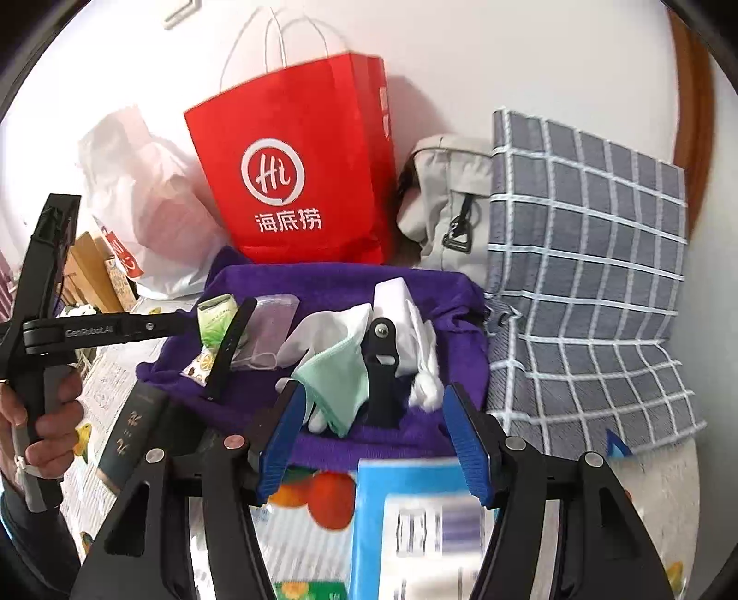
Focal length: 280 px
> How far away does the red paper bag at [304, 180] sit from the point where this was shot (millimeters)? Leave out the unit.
280
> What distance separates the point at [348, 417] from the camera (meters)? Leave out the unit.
0.224
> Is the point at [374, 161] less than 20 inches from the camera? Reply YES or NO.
YES
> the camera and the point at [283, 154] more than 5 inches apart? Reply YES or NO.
YES
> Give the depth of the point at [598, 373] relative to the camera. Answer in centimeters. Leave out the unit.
21.0
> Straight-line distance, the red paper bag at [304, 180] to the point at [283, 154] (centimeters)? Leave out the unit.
3.9
